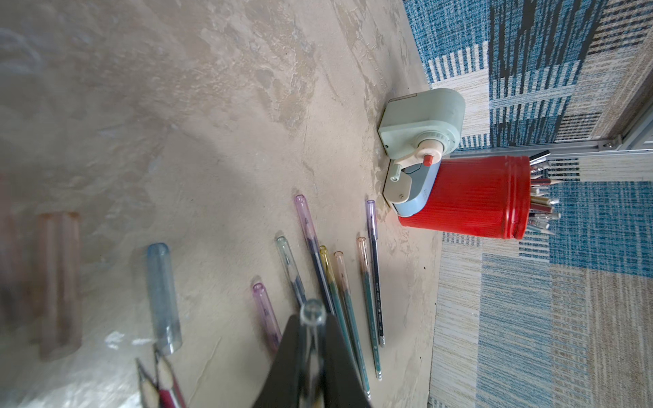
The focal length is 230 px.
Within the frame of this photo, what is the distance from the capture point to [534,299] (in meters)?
0.592

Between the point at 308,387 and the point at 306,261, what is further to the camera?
the point at 306,261

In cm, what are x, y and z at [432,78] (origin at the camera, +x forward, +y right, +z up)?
(52.3, 26.7, 25.8)

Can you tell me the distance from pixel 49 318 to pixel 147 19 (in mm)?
117

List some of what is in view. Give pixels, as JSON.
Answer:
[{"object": "clear plastic tube cap", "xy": [312, 312]}]

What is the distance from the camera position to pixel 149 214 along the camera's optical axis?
0.103 m

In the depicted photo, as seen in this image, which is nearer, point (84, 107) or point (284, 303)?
point (84, 107)

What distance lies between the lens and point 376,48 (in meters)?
0.286

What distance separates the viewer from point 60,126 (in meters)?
0.082

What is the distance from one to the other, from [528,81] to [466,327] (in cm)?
60.4

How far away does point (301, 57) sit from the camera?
0.588ft

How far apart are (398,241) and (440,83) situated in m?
0.391

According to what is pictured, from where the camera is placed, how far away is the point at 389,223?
0.331 meters

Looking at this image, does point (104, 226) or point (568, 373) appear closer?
point (104, 226)

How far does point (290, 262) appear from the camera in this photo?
171mm

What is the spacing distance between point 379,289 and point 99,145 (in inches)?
11.49

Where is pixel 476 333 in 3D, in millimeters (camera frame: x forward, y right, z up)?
(636, 448, -354)

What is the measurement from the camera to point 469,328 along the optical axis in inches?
25.51
